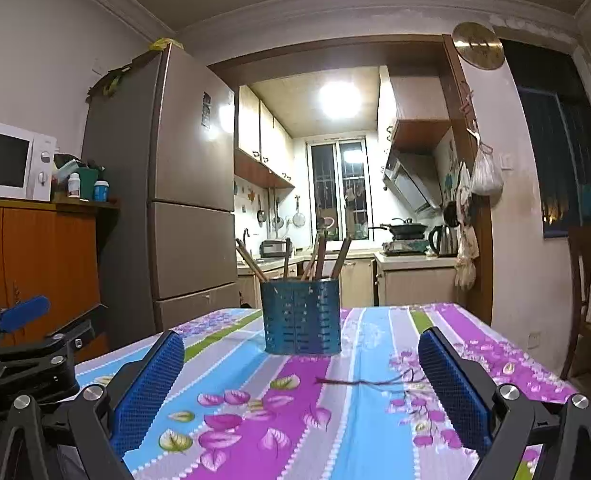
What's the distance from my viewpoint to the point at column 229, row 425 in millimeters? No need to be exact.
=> Approximately 277 millimeters
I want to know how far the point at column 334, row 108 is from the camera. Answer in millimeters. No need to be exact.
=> Approximately 2896 millimeters
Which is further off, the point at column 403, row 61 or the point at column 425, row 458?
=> The point at column 403, row 61
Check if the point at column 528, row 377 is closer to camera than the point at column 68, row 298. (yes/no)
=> Yes
